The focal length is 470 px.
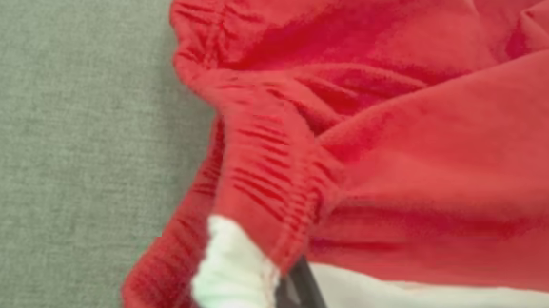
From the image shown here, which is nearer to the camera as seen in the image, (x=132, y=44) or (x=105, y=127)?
(x=105, y=127)

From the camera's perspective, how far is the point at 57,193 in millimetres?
144

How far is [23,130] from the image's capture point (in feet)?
0.517

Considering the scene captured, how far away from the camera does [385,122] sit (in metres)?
0.151

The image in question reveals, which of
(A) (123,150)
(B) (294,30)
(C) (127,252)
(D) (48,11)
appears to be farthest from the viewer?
(D) (48,11)

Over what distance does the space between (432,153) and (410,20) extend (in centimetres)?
7.9

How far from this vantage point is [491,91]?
16.9 cm

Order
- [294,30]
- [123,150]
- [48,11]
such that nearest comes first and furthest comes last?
1. [123,150]
2. [294,30]
3. [48,11]

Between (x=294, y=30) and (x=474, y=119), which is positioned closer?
(x=474, y=119)

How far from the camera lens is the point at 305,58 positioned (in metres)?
0.193

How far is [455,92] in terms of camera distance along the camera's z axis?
0.163 metres

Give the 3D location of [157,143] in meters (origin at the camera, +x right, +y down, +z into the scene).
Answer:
(-0.042, -0.004, 0.168)

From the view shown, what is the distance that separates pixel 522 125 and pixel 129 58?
15.3 centimetres

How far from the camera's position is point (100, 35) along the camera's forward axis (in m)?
0.203

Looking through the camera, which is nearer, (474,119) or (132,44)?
(474,119)

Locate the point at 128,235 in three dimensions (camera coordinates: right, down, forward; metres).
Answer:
(-0.046, 0.025, 0.141)

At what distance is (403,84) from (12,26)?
163mm

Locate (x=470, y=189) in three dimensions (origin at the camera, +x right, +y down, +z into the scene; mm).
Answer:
(62, 11, 146)

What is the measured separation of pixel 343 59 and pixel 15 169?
0.131m

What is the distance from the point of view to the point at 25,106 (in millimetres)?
165

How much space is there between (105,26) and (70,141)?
0.232 feet

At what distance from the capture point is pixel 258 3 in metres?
0.177

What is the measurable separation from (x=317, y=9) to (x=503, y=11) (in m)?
0.116
